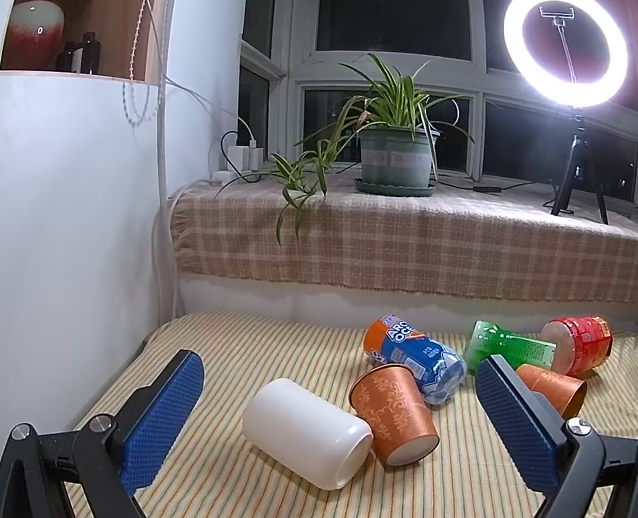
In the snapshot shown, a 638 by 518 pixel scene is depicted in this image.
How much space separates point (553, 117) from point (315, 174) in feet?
3.86

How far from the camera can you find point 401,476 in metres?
0.24

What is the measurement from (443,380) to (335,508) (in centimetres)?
17.3

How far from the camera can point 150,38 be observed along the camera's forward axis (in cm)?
40.8

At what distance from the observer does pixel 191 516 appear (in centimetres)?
19.6

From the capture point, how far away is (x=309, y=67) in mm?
1079

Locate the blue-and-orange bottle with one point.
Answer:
(416,354)

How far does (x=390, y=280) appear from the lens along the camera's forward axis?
0.49 m

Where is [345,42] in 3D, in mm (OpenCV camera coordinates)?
(91, -824, 1048)

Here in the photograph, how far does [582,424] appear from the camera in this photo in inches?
2.22

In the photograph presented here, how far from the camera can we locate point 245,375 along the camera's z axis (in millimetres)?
391

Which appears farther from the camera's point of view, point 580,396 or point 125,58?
point 125,58

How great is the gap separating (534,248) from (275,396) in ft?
1.38

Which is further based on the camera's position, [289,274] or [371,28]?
[371,28]

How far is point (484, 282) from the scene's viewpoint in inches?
17.95

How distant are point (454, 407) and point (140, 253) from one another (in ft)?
1.66

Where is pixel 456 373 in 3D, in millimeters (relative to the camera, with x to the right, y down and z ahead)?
(149, 126, 322)

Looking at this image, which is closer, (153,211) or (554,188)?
(153,211)
